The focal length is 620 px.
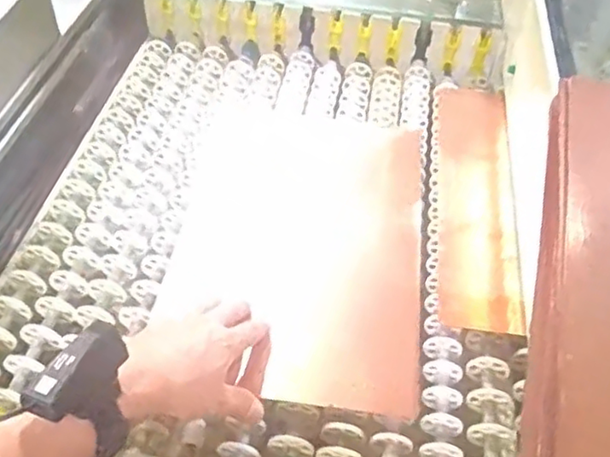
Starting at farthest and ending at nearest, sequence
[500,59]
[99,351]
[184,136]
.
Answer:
[500,59], [184,136], [99,351]

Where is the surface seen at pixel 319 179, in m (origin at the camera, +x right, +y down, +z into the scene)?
(0.018, -0.061, 0.778)

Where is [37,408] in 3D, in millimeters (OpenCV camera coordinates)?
(-167, 113, 392)

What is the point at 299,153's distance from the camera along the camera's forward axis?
813 mm

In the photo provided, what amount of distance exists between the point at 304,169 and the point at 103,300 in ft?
0.960

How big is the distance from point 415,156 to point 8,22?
49.9cm

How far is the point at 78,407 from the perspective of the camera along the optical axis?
0.407m

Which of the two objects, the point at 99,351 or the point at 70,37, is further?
the point at 70,37

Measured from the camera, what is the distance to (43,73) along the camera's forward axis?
2.489ft

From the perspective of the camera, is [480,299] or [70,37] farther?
[70,37]

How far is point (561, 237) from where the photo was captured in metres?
0.443

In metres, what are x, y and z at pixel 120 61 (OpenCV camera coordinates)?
(-0.297, -0.269, 1.006)

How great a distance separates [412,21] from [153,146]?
0.423 m

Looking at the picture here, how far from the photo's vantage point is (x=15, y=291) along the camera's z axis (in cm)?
66.0

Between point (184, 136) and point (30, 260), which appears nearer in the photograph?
point (30, 260)

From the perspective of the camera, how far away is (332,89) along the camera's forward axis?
2.953 ft

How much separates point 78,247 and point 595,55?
75.9cm

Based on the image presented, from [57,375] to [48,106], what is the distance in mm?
494

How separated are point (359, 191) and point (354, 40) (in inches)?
11.91

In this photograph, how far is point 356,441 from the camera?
0.563 meters

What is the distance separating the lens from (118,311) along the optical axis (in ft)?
2.127

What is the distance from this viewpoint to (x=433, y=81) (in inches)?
35.92

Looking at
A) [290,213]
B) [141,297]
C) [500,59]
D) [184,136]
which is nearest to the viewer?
[141,297]
